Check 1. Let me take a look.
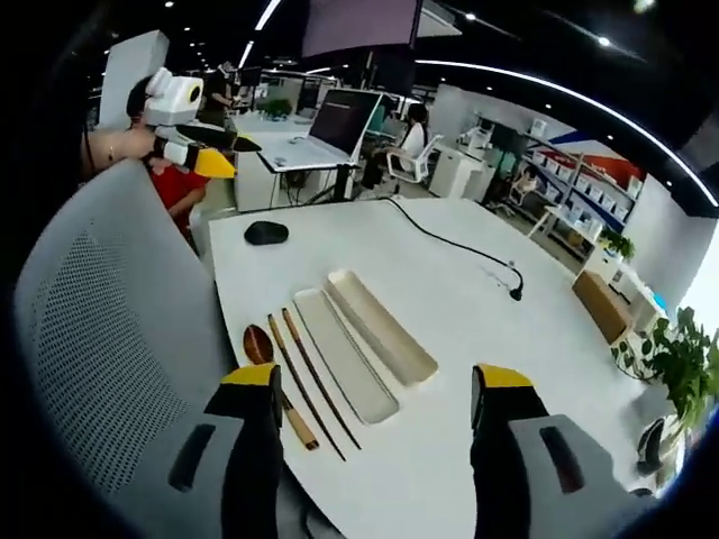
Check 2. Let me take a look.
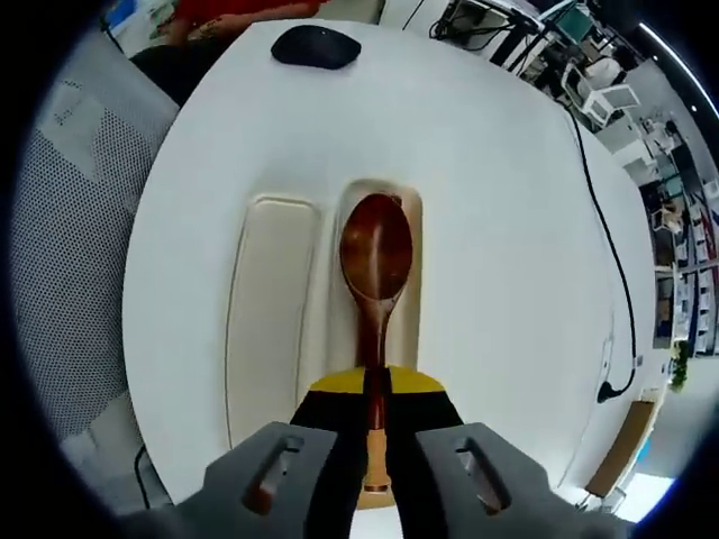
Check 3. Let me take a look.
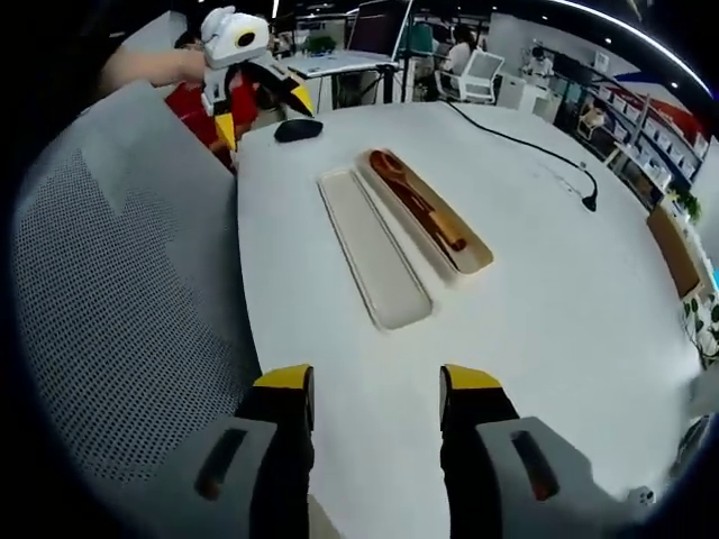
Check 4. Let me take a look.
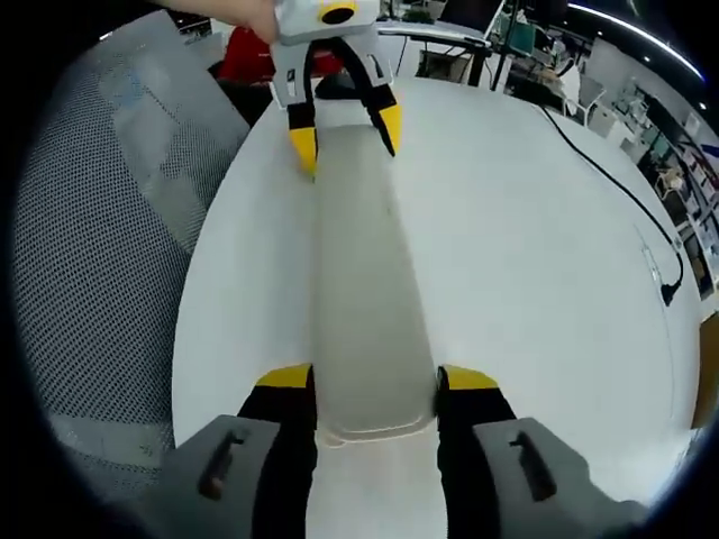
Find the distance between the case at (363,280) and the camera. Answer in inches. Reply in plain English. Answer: The case at (363,280) sits 4.7in from the camera.
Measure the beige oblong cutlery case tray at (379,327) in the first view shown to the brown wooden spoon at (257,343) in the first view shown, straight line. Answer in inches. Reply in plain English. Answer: The distance from the beige oblong cutlery case tray at (379,327) in the first view shown to the brown wooden spoon at (257,343) in the first view shown is 7.4in.
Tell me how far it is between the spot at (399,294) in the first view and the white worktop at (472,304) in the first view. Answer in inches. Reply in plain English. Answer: The 3D distance between the spot at (399,294) in the first view and the white worktop at (472,304) in the first view comes to 6.7in.
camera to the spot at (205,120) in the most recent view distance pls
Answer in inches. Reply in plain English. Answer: The distance from the camera to the spot at (205,120) in the most recent view comes out to 7.5in.
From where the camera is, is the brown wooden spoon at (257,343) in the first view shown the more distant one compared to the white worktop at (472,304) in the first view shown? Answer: no
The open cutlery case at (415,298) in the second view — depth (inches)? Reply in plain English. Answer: Seen from the camera, the open cutlery case at (415,298) in the second view lies at a depth of 5.6in.
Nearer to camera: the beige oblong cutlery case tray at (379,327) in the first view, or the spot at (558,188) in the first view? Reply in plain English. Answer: Comparing how far the beige oblong cutlery case tray at (379,327) in the first view and the spot at (558,188) in the first view are from the camera, the nearer is the beige oblong cutlery case tray at (379,327) in the first view.
